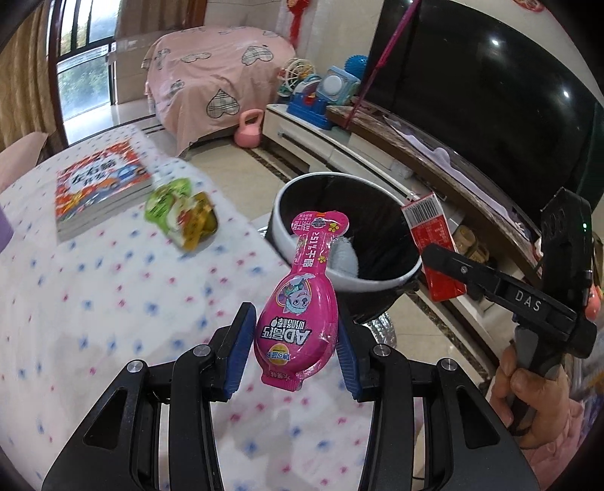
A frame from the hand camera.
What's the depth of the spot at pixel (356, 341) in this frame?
3.3 inches
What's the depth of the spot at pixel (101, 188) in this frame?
9.5 inches
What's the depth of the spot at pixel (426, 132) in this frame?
31.5 inches
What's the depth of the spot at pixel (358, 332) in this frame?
3.5 inches
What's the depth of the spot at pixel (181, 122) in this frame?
42.3 inches
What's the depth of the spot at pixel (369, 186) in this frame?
13.5 inches
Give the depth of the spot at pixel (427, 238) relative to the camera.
6.2 inches
